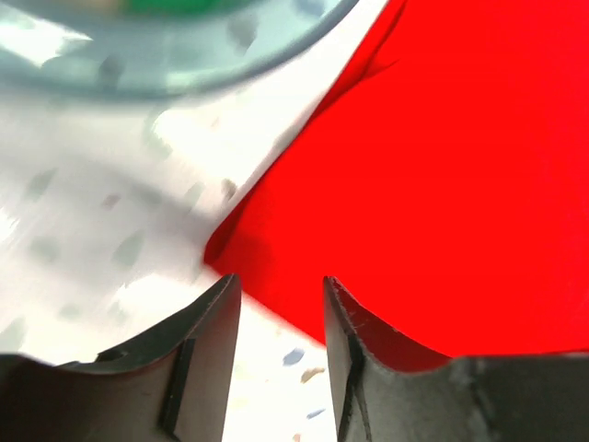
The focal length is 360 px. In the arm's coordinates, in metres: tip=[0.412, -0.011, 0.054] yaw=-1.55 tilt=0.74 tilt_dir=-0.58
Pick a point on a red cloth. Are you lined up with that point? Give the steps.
Red cloth: at (433, 186)
Going straight down, the gripper lands at: (245, 252)
Gap right in the picture ≈ 0.132 m
Gap up in the picture ≈ 0.026 m
Picture right, in the arm's axes = (cos(yaw), sin(yaw)) = (cos(-1.55), sin(-1.55)) = (0.021, -1.000)
Picture up, in the arm's axes = (-sin(yaw), cos(yaw)) = (1.000, 0.021)
Move = gap right × picture right + gap up × picture up = 0.132 × (0.021, -1.000) + 0.026 × (1.000, 0.021) = (0.029, -0.131) m
Target = tip + move = (0.412, -0.011) + (0.029, -0.131) = (0.441, -0.142) m
Distance to move = √(0.029² + (-0.131)²) = 0.134 m
Lined up (within 0.02 m)? 0.134 ≥ 0.02, so no
